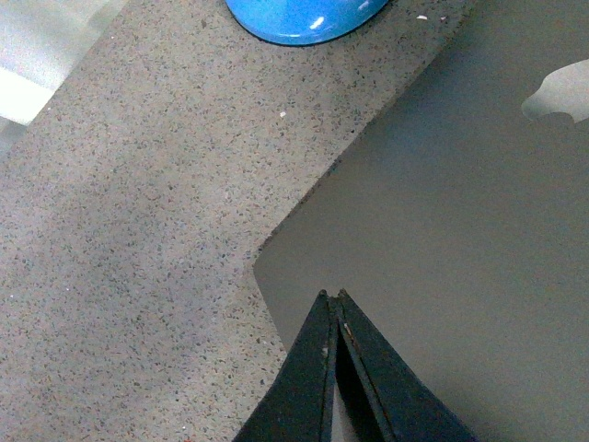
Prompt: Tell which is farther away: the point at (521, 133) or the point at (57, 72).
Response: The point at (57, 72) is more distant.

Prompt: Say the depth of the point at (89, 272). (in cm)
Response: Looks like 27 cm.

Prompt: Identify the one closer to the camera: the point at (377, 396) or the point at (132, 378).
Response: That would be the point at (377, 396).

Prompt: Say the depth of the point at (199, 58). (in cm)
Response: About 27 cm from the camera.

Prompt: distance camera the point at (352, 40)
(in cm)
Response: About 24 cm.

